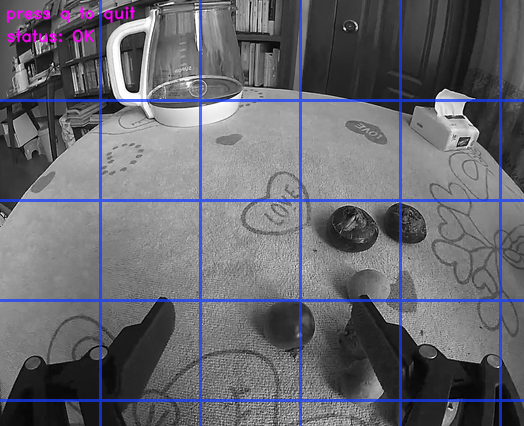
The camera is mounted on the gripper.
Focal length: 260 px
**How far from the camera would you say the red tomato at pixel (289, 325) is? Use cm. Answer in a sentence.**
The z-distance from the camera to the red tomato at pixel (289, 325) is 12.7cm.

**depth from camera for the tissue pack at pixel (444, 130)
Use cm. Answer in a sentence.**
In this image, the depth of the tissue pack at pixel (444, 130) is roughly 34.1cm.

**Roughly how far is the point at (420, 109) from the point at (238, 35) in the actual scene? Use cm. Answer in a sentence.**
The actual distance between the point at (420, 109) and the point at (238, 35) is close to 91.8cm.

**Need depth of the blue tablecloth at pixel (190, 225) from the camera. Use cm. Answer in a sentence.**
The camera's distance to the blue tablecloth at pixel (190, 225) comes out to 20.3cm.

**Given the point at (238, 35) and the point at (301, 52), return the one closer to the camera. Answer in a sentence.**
In this photo, of the point at (238, 35) and the point at (301, 52), the one closer to the camera is the point at (238, 35).

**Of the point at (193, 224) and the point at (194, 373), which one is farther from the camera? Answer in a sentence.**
Of the pair the point at (194, 373) and the point at (193, 224), the one farther out is the point at (193, 224).

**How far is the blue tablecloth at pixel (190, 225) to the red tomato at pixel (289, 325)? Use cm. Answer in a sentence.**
The 3D distance between the blue tablecloth at pixel (190, 225) and the red tomato at pixel (289, 325) comes to 11.6cm.

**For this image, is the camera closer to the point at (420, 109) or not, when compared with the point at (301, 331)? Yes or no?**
No.

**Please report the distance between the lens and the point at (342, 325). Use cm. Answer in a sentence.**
The point at (342, 325) appears at a camera distance of 14.8cm.

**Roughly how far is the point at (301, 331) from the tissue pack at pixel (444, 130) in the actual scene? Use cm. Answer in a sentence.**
The direct distance between the point at (301, 331) and the tissue pack at pixel (444, 130) works out to 41.3cm.

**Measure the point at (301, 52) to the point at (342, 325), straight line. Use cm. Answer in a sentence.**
The vector from the point at (301, 52) to the point at (342, 325) has a length of 132.1cm.

